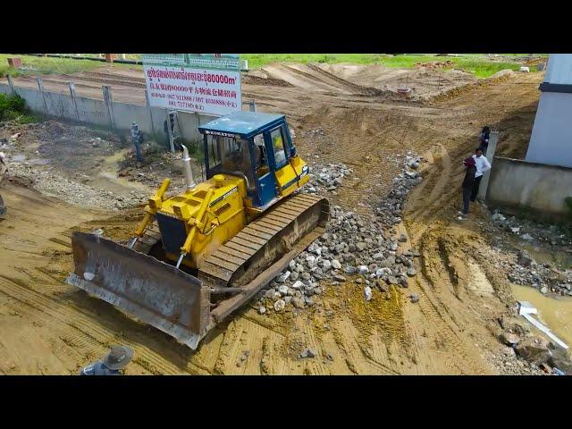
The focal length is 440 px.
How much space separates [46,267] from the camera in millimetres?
8203

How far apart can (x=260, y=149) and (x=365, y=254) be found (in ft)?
9.04

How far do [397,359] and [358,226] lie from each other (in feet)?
11.5

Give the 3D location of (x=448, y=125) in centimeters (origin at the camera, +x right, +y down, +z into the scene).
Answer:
(520, -285, 1412)

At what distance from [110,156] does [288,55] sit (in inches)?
667

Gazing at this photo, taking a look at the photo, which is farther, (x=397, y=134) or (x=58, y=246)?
(x=397, y=134)

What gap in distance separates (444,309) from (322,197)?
10.5 feet

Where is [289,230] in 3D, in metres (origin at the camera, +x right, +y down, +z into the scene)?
(0.06, 0.29, 8.10)

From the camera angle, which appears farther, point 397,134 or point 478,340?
point 397,134

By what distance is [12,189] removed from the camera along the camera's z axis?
1194 cm

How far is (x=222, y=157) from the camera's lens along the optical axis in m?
7.80

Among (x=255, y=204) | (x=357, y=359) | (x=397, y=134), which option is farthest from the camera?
(x=397, y=134)

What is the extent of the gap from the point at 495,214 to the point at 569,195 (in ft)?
4.56

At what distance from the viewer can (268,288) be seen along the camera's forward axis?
24.7ft

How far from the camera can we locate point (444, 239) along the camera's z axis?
8617mm

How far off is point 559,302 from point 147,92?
40.6ft

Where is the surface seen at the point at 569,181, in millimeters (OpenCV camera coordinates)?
(5638, -648, 8742)

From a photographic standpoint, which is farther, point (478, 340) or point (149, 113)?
point (149, 113)

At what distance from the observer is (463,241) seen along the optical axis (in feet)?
27.9

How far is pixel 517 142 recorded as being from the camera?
12.2m

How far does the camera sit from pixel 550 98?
953 cm

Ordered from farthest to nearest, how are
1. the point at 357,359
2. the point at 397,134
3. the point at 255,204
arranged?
the point at 397,134
the point at 255,204
the point at 357,359

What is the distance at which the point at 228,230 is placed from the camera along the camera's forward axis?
7461mm
